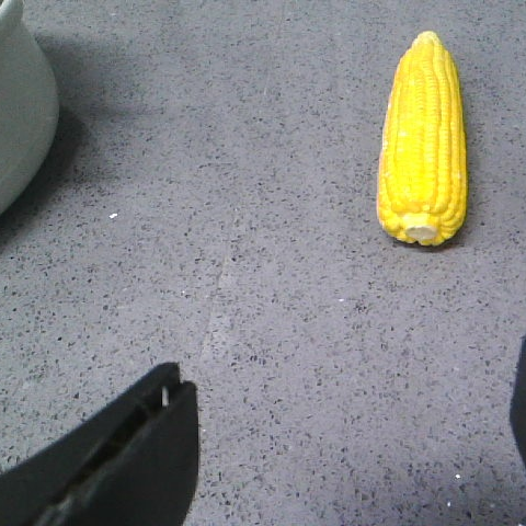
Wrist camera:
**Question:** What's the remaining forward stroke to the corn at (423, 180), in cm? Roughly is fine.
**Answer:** about 19cm

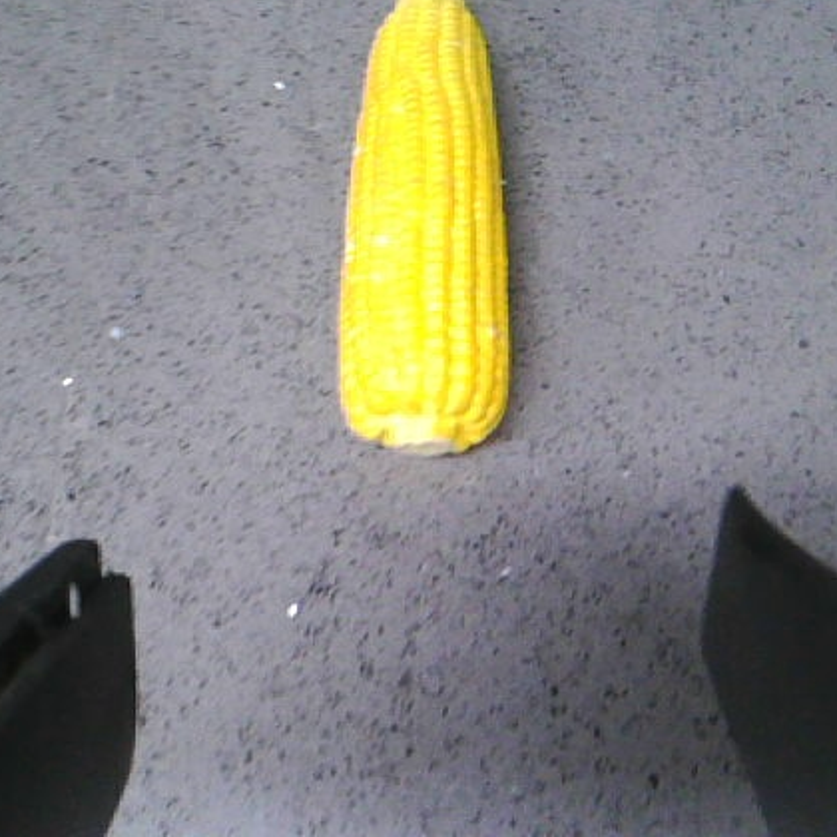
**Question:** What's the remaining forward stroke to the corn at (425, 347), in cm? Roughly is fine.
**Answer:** about 16cm

